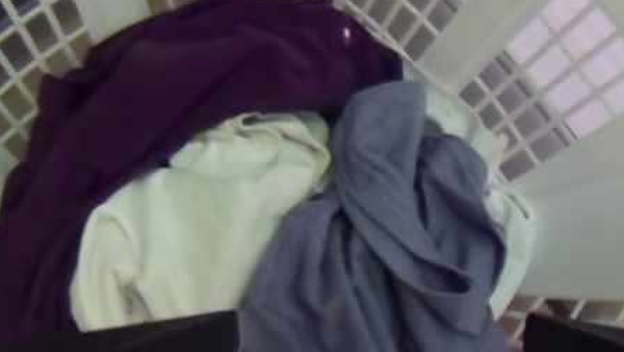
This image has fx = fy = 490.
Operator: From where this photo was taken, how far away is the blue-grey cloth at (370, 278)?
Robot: ~9.7 inches
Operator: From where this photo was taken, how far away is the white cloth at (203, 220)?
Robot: ~10.4 inches
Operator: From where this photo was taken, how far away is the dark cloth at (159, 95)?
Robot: ~10.8 inches
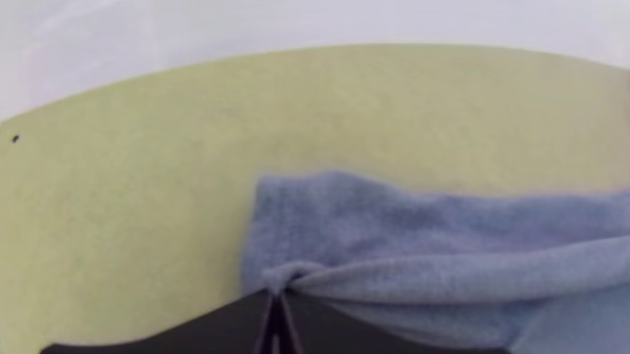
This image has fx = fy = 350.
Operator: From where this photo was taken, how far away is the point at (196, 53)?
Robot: ~14.5 inches
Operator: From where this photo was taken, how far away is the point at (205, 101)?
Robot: ~9.0 inches
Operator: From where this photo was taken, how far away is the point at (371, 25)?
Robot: ~16.4 inches
